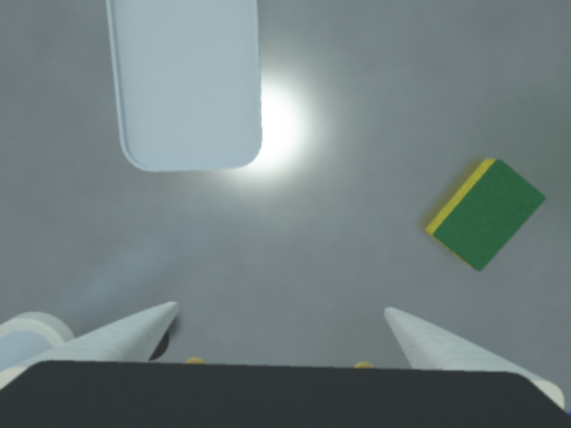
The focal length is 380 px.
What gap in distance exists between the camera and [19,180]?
39.2 centimetres

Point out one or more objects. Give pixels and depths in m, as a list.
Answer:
- sponge [485, 213]: 0.365 m
- tray [187, 83]: 0.372 m

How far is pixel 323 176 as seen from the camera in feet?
1.272

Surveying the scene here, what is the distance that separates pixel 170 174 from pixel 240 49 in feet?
0.469

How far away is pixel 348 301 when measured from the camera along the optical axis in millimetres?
409

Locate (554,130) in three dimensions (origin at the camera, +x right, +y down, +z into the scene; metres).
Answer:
(0.270, -0.083, 0.378)

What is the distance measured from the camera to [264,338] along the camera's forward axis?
0.416 m

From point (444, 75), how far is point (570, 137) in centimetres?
14.4

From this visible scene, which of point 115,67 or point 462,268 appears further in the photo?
point 462,268

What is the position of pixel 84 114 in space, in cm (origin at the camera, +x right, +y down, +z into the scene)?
(-20.4, -10.1, 38.1)

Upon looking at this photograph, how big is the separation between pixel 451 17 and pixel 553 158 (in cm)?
17.6

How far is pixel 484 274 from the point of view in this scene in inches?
15.83

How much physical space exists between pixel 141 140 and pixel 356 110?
219 millimetres

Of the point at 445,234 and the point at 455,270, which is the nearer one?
the point at 445,234

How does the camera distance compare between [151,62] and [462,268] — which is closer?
[151,62]

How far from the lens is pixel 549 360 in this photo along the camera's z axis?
41.6 cm

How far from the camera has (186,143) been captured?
38.1 cm

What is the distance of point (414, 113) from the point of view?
37.7cm
